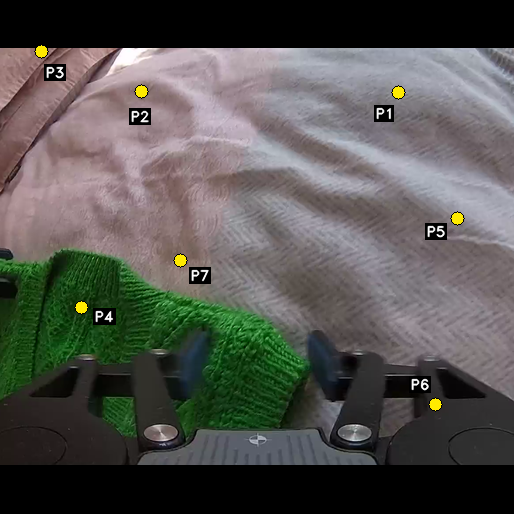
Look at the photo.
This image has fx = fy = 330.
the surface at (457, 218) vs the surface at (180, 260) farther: The surface at (180, 260)
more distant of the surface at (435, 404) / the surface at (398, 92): The surface at (398, 92)
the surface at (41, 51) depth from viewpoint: 40.0 centimeters
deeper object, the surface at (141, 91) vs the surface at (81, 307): The surface at (141, 91)
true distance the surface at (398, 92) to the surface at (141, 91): 30.1 centimeters
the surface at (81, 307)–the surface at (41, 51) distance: 50.2 centimeters
